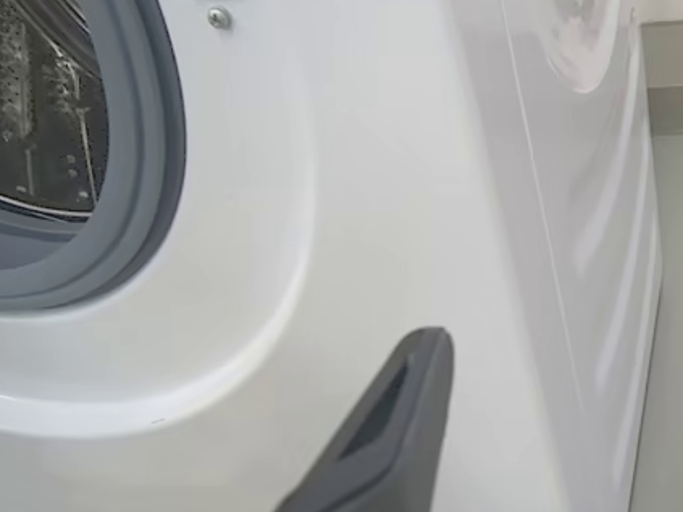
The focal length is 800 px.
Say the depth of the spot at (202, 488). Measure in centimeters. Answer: About 49.4 centimeters.
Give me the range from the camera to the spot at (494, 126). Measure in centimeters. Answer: About 29.4 centimeters.
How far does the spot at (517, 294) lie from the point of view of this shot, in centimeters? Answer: About 32.3 centimeters.
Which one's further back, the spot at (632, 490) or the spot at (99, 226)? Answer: The spot at (632, 490).
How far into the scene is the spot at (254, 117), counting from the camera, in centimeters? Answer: About 34.3 centimeters.
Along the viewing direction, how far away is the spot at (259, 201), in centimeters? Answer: About 36.9 centimeters.
